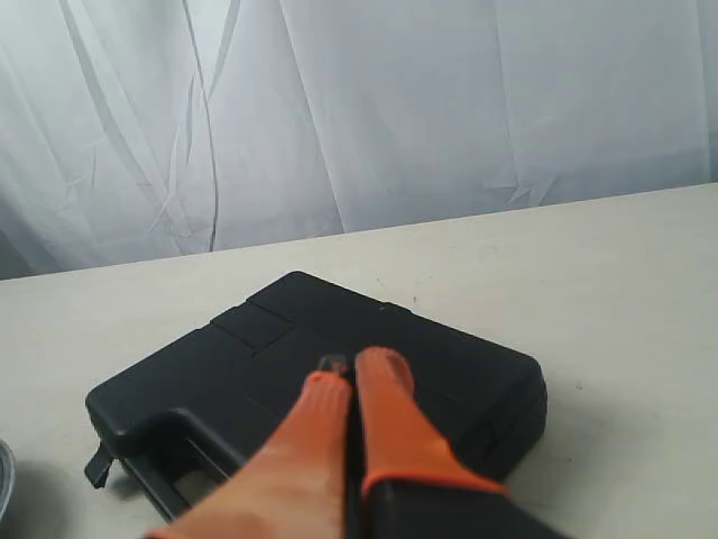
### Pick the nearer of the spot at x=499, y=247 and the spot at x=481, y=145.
The spot at x=499, y=247

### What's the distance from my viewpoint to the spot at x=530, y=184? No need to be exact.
Around 72 centimeters

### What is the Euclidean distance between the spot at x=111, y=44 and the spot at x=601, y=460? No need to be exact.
Around 74 centimeters

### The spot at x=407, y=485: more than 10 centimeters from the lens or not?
No

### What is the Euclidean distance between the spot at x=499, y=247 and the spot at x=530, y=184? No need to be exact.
Around 16 centimeters

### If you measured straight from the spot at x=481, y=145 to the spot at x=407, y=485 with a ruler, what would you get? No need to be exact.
Around 67 centimeters

